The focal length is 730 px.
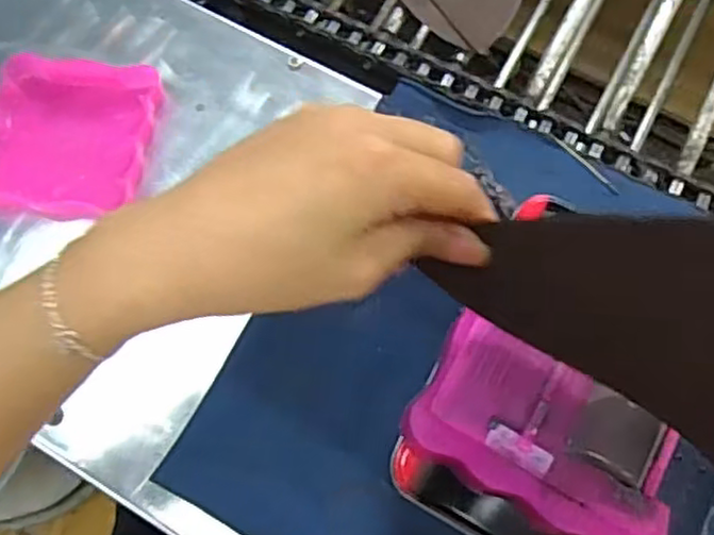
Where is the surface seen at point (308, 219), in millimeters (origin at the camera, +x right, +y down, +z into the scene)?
(-15, -16, 229)

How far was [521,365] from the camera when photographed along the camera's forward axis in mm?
305

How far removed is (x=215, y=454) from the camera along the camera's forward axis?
42.1cm

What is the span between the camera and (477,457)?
0.297 m

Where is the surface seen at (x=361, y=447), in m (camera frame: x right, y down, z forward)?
(0.003, 0.099, 0.421)

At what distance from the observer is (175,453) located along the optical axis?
419mm

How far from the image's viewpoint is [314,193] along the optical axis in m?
0.229

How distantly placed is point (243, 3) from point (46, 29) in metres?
0.142

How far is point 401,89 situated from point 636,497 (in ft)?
0.969

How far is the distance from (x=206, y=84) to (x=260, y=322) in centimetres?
17.7

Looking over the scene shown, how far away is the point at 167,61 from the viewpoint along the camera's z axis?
500 mm

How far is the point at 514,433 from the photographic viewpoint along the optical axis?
0.298m

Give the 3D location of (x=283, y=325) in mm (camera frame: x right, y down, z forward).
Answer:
(-43, 32, 435)

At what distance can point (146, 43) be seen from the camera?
505 millimetres

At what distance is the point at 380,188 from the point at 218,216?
0.052 meters

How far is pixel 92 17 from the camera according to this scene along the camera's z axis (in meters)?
0.508

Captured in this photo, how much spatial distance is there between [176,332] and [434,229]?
1.931 feet

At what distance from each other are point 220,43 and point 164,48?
1.57 inches
